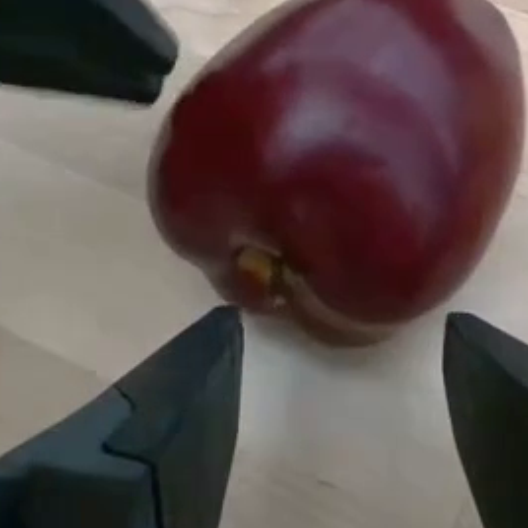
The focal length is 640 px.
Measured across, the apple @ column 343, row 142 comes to 8.5cm.
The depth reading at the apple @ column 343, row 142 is 10.9cm.
